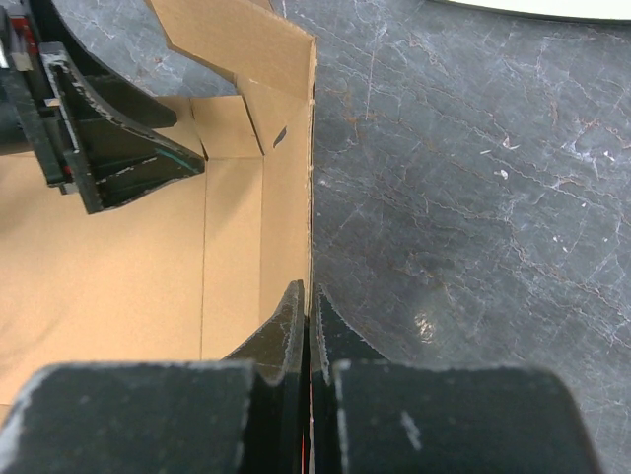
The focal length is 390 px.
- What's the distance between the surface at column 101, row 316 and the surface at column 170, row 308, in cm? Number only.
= 7.5
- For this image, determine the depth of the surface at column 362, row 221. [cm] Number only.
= 33.4
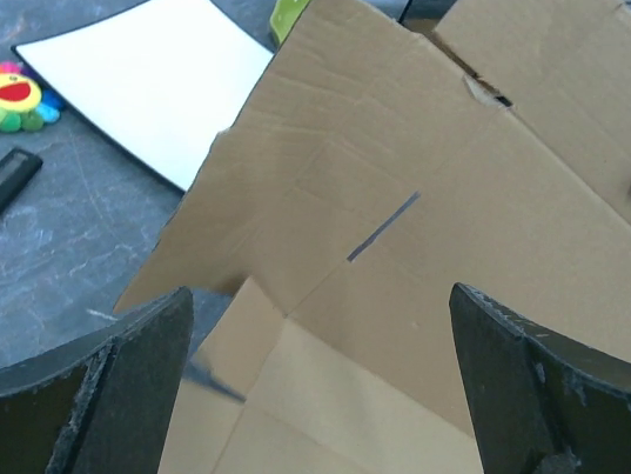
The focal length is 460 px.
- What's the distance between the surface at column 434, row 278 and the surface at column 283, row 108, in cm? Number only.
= 13.8
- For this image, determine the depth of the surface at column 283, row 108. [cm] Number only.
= 20.1
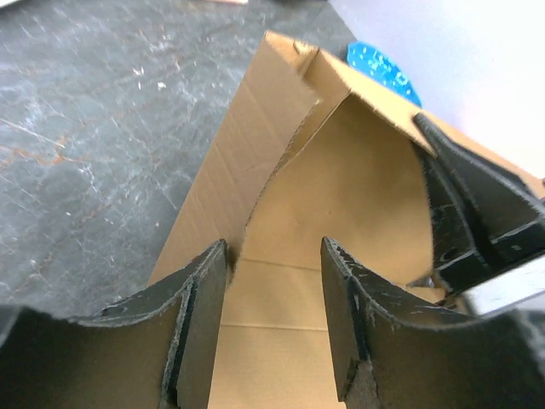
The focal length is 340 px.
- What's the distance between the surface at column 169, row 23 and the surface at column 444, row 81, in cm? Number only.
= 51.9
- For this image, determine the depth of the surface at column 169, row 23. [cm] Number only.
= 38.7
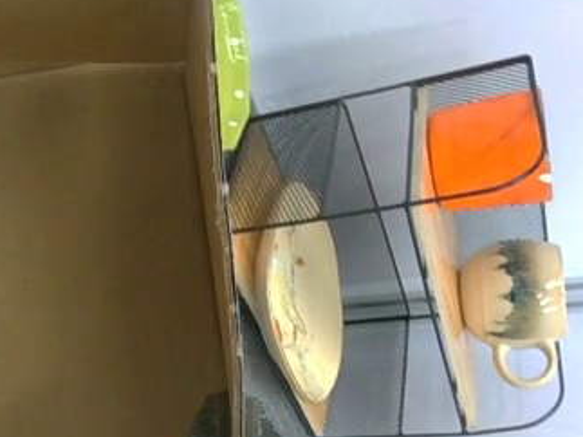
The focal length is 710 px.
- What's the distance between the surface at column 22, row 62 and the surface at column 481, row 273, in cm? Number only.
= 53.2
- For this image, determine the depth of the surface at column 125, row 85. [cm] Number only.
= 18.0
